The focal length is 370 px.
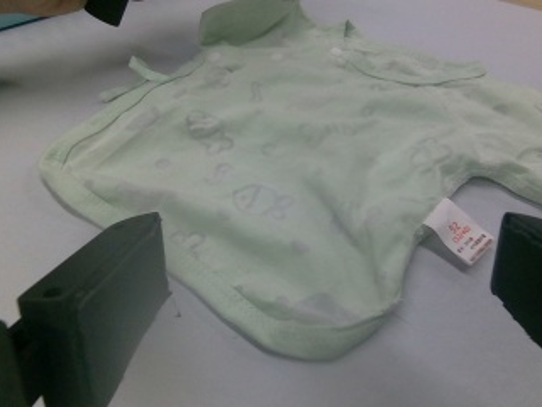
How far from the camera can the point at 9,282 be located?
163mm

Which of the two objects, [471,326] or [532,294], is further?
[471,326]

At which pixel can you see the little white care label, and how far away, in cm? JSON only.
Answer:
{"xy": [458, 238], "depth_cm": 15.3}

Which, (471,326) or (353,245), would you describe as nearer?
(471,326)

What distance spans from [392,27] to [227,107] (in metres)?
0.181

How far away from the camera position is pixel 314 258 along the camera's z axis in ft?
0.509

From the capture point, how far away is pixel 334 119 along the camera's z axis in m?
0.215

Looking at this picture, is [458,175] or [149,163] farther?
[149,163]

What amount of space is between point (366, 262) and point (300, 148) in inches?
3.05

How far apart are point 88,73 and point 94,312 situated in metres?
0.270

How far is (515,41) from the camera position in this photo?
284mm

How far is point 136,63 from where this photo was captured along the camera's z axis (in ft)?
0.845

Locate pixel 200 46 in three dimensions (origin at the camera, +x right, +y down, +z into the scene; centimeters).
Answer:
(-5.2, -11.8, 28.0)

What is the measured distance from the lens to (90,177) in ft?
0.651

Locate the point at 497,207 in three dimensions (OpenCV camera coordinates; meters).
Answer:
(0.109, 0.002, 0.170)

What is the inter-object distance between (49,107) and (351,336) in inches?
9.58

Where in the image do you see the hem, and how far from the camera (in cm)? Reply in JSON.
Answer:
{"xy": [310, 340], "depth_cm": 13.2}

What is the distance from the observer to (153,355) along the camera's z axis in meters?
0.137

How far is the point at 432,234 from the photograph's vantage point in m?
0.155
